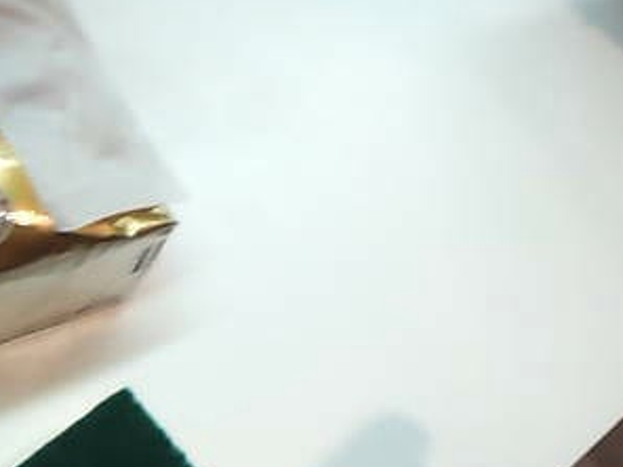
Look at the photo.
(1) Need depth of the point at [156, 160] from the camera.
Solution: 0.396 m
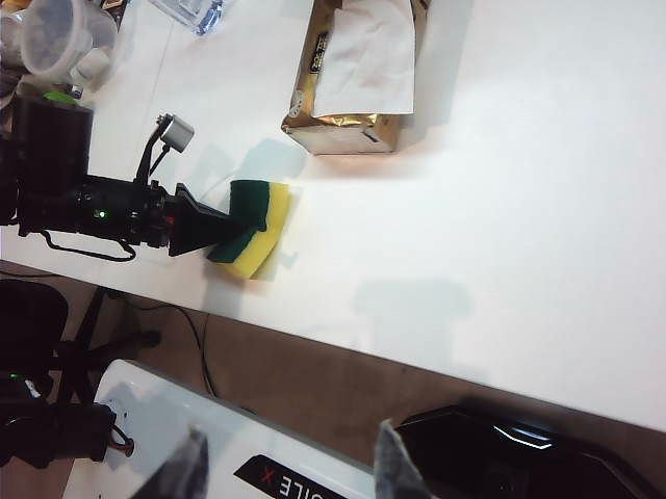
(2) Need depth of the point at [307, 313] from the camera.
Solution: 0.437 m
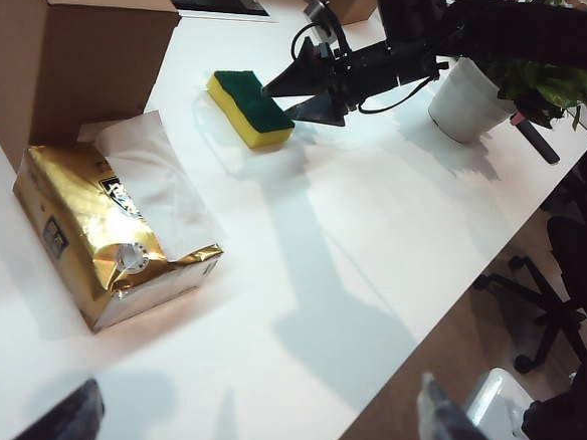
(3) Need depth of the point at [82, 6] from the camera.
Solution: 0.278 m
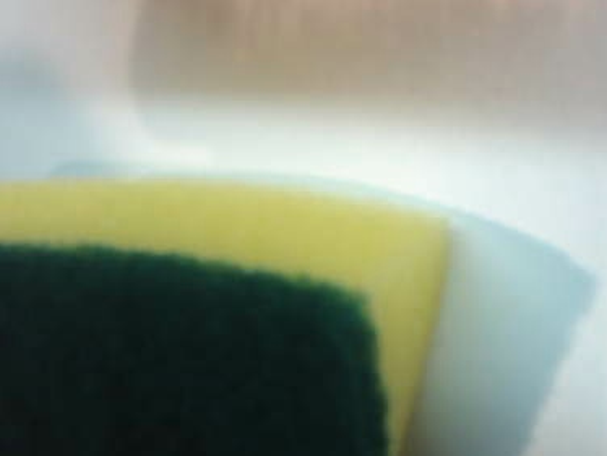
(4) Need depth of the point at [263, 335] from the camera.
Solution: 0.080 m
